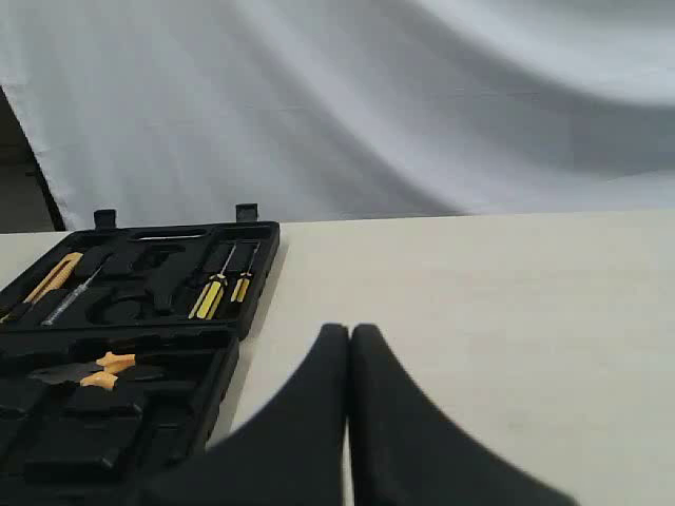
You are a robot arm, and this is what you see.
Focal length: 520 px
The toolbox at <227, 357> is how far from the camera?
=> Measured from the camera, the toolbox at <227, 357> is 17.1 inches away.
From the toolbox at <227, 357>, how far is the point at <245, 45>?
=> The distance from the toolbox at <227, 357> to the point at <245, 45> is 26.6 inches.
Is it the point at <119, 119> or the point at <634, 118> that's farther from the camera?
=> Measured from the camera, the farther of the point at <119, 119> and the point at <634, 118> is the point at <119, 119>.
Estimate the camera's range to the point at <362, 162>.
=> Seen from the camera, the point at <362, 162> lies at a depth of 40.1 inches.
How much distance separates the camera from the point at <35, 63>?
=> Along the camera's viewing axis, the point at <35, 63> is 39.4 inches out.
